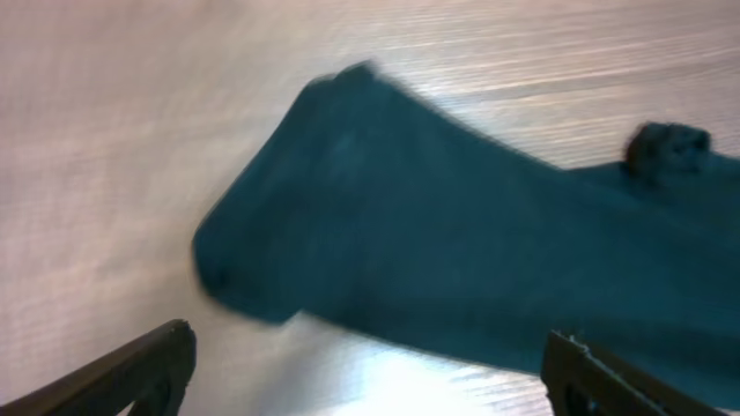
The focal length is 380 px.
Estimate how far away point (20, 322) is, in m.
0.239
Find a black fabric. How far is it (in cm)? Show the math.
Pixel: (391, 227)
Opposite edges: (460, 357), (501, 145)
Span in pixels = √((501 − 460)² + (357 − 145)²) = 216 px
Real span ≈ 16.7 cm
Distance = focal length × real span ÷ span in pixels = 380 × 16.7 ÷ 216 = 29.4 cm
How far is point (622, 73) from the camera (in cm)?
33.3
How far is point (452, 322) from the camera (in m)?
0.276
